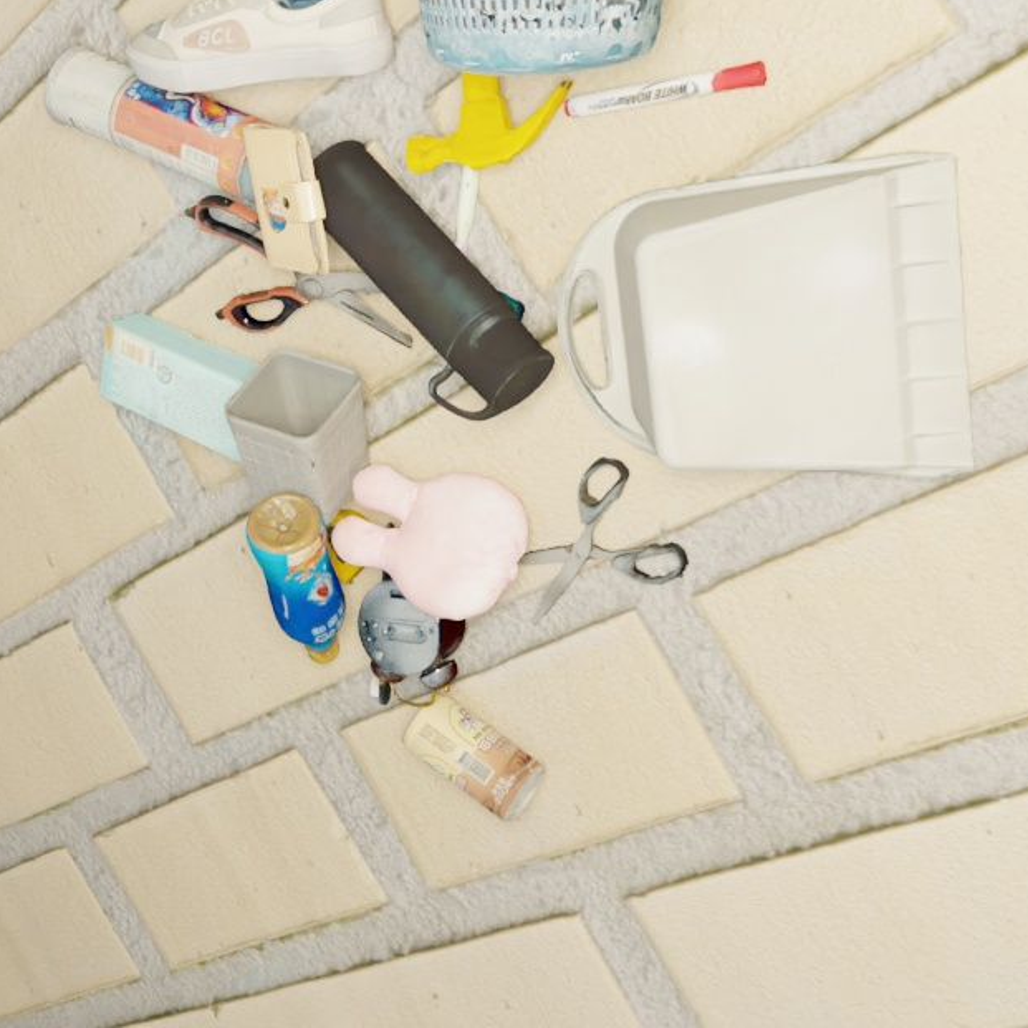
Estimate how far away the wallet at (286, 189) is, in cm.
118.5
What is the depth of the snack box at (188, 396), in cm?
136.9
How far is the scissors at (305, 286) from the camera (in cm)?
126.6
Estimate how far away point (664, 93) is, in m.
1.050
